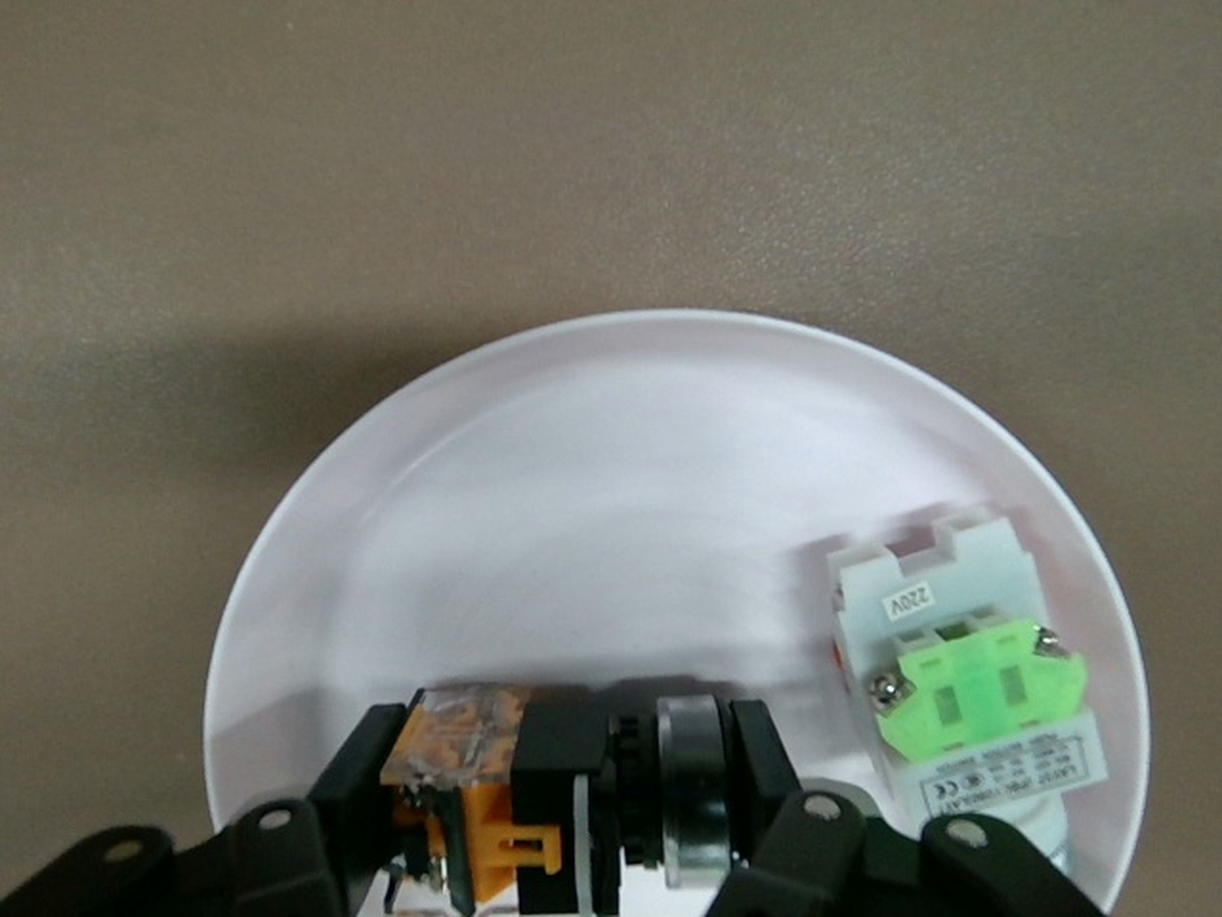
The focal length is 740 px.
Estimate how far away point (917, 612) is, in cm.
13.7
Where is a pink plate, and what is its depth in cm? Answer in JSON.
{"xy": [629, 480], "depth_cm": 14.9}
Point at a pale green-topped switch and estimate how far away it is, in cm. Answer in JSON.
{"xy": [967, 688], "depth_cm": 13.1}
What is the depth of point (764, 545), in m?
0.152
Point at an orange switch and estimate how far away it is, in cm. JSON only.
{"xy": [554, 786], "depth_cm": 12.8}
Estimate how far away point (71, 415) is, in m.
0.153
